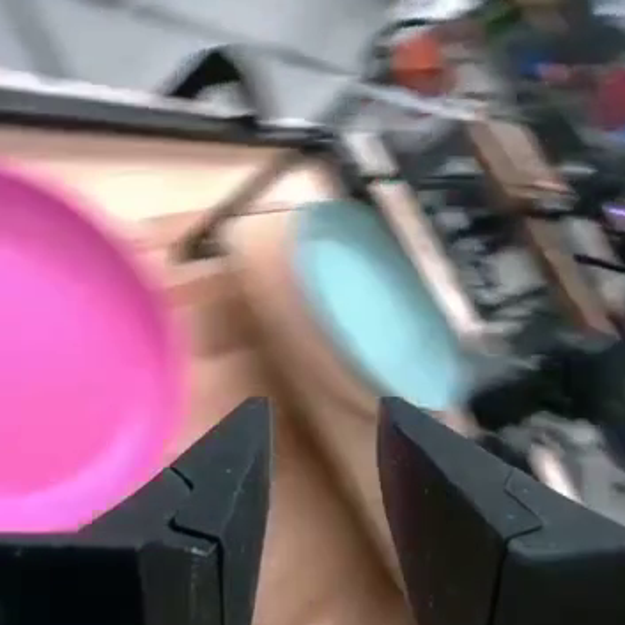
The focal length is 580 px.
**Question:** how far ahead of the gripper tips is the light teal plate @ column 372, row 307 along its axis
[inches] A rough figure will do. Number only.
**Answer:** 14

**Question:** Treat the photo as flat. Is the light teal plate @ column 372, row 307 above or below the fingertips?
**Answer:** above

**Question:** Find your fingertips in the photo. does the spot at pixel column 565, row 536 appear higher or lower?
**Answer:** lower

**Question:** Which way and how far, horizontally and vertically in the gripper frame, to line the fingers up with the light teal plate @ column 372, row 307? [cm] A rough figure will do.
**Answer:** 6 to the right / 9 down

